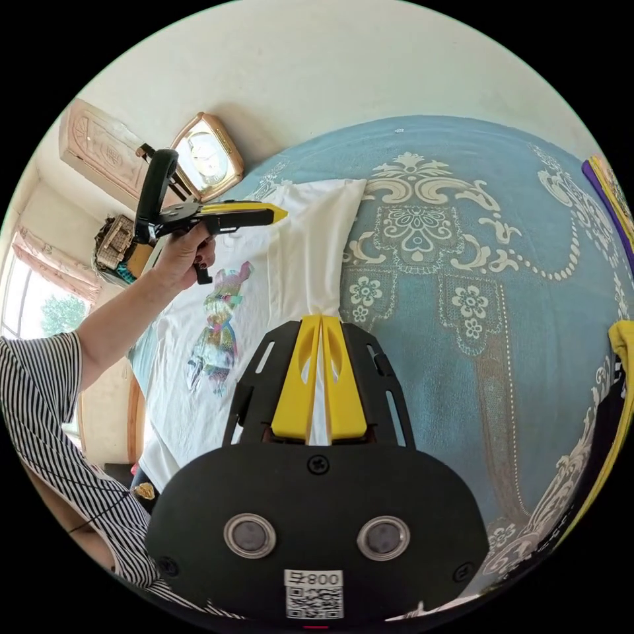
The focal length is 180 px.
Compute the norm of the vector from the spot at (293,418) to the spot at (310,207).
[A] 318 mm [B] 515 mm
A

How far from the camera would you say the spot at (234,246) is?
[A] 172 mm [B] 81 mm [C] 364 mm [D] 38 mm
C

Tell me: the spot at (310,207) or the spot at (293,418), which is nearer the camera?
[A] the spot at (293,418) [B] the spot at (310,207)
A

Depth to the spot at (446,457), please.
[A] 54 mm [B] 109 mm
B

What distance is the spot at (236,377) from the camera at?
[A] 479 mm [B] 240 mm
B

